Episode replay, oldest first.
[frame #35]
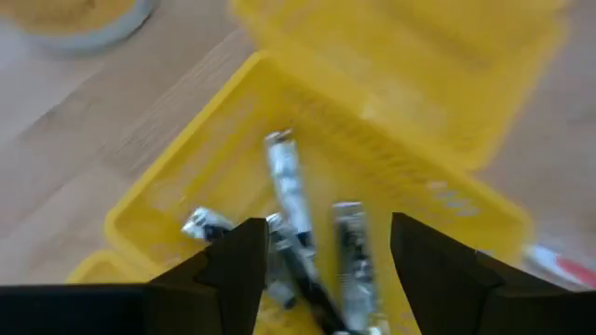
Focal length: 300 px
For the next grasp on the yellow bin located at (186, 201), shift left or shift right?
left
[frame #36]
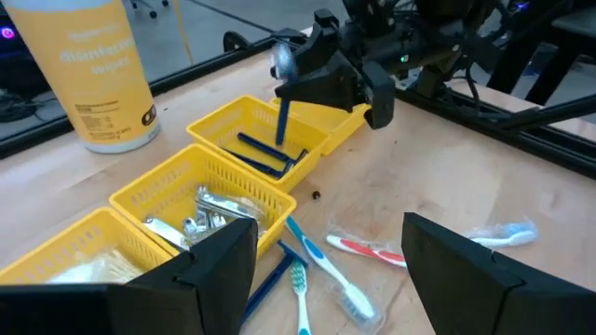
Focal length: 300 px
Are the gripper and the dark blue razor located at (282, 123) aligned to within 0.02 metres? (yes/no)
no
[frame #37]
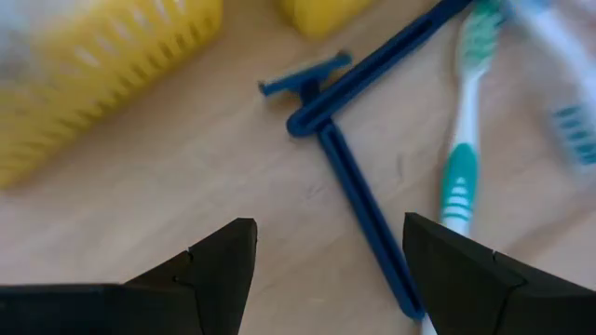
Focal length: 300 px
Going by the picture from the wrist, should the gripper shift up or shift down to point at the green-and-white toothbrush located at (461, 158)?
up
